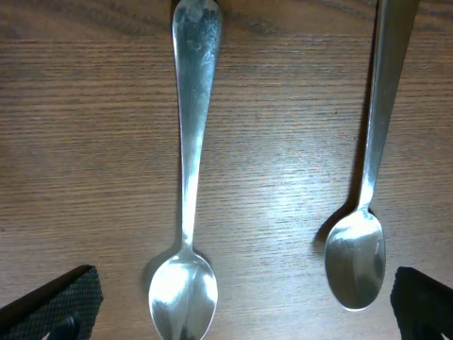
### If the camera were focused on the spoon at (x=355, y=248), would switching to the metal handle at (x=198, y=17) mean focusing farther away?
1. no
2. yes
1.

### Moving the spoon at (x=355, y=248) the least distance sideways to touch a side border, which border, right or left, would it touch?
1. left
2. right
2.

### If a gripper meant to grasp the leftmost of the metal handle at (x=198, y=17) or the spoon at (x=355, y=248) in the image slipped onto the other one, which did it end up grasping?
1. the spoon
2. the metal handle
1.

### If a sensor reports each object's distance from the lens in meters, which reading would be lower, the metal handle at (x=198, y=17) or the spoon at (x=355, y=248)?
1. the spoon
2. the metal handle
2.

